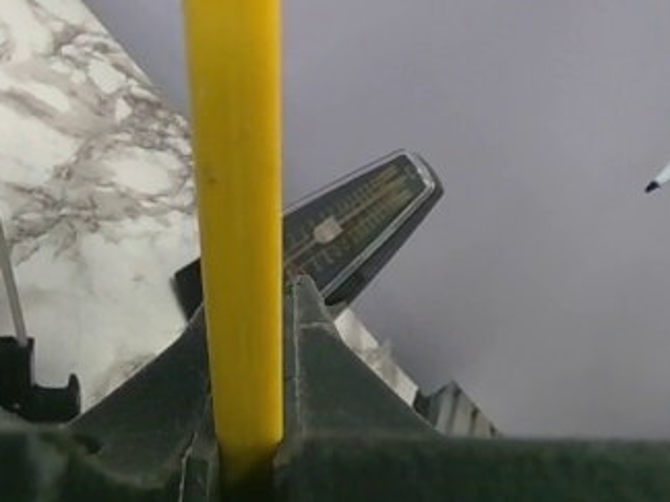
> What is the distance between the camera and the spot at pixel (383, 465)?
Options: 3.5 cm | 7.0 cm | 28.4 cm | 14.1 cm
3.5 cm
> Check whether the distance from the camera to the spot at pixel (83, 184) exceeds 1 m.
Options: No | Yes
No
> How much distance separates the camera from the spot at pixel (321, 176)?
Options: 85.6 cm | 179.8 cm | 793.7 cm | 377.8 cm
85.6 cm
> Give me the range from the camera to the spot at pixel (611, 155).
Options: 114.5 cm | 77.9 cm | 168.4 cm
77.9 cm
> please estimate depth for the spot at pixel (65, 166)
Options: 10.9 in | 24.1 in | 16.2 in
24.1 in
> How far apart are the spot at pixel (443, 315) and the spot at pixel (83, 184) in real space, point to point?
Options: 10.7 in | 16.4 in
16.4 in
